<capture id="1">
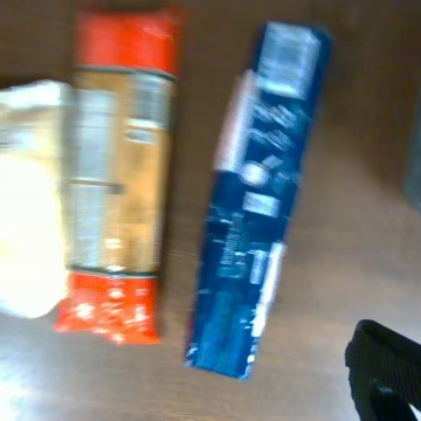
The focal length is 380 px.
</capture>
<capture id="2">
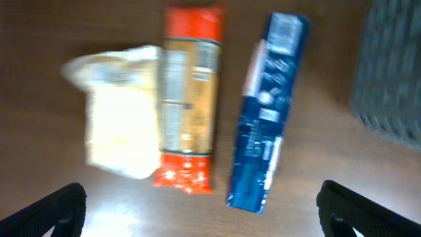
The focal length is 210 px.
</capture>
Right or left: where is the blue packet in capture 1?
Right.
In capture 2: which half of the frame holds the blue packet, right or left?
Right.
